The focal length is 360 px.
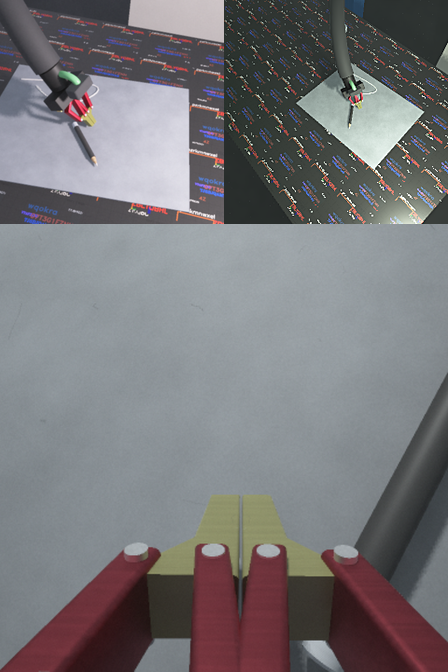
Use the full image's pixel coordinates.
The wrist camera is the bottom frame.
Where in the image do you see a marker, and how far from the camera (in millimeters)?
(433,446), 97 millimeters

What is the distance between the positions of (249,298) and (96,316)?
0.067 m

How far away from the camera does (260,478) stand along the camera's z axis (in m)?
0.118

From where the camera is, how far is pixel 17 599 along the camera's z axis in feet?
0.413

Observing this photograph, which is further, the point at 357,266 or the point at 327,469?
the point at 357,266

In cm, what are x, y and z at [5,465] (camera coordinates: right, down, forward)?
(-8.6, 0.7, 14.5)

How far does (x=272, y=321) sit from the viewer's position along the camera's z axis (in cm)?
13.6

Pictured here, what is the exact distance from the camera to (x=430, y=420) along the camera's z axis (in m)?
0.100

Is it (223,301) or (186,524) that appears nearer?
(186,524)

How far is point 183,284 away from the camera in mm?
152

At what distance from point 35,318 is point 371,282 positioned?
144 mm

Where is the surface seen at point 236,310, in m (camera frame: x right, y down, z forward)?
(0.005, -0.054, 0.141)

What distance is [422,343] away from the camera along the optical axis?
4.66 inches

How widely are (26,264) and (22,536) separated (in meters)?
0.132

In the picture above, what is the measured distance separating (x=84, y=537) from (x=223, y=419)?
0.063m

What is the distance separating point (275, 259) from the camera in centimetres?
14.4

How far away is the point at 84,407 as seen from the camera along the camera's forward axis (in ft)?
0.474
